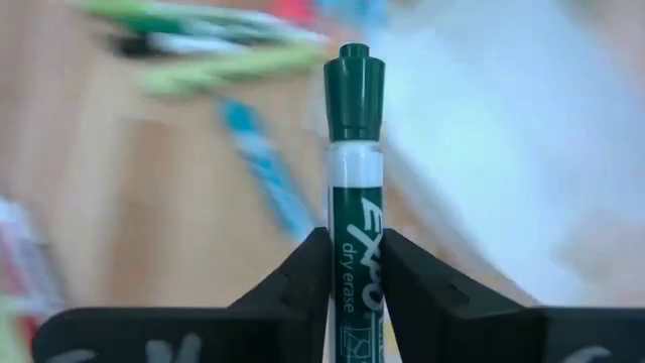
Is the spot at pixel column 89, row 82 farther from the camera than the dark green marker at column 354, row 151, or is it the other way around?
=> the spot at pixel column 89, row 82
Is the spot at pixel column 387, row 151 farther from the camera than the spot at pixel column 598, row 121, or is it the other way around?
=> the spot at pixel column 598, row 121
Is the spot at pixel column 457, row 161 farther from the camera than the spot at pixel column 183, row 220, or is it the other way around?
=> the spot at pixel column 457, row 161
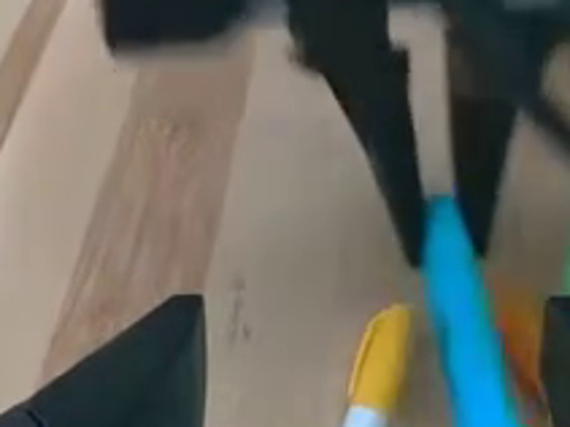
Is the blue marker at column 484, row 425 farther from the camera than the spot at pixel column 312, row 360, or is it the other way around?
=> the spot at pixel column 312, row 360
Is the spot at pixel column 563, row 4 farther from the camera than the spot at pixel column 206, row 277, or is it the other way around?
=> the spot at pixel column 206, row 277
